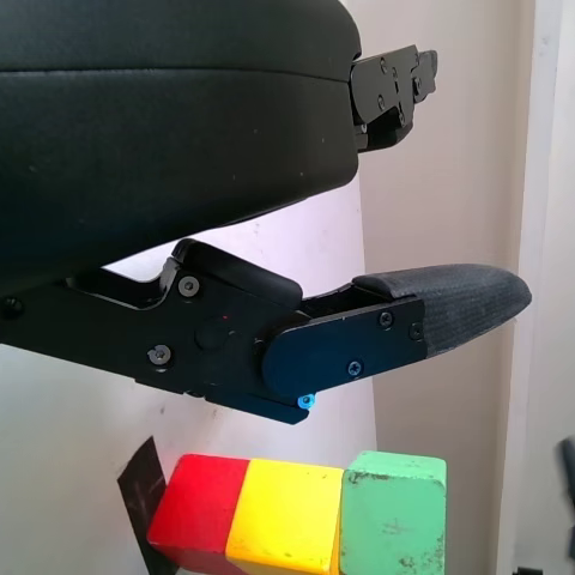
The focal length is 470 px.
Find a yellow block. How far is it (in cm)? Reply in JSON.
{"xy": [285, 527], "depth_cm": 21.6}
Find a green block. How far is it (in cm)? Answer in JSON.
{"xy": [394, 494], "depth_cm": 21.4}
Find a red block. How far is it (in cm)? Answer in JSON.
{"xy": [192, 521], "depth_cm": 22.8}
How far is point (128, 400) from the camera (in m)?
0.22
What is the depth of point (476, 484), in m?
1.13
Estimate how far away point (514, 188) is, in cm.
82.4
